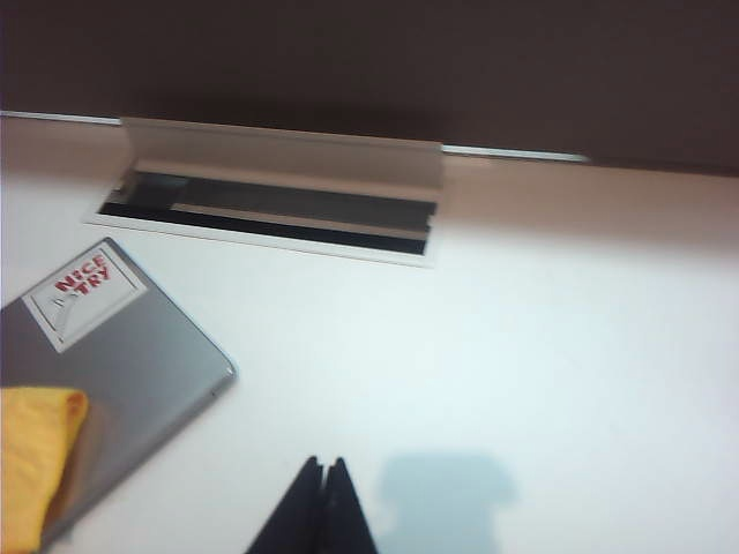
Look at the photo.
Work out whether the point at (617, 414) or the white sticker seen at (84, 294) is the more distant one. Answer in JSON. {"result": "white sticker seen at (84, 294)"}
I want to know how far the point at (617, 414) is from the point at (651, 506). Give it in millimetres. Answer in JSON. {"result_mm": 64}
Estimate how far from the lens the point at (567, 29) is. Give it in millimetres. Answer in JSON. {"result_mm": 403}
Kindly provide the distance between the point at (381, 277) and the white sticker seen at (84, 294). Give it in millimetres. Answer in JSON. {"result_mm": 277}
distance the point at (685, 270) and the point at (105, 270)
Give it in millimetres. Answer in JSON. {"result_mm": 528}
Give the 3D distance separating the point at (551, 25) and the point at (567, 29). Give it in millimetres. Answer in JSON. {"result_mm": 13}
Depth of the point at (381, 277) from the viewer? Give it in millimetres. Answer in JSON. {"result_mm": 488}
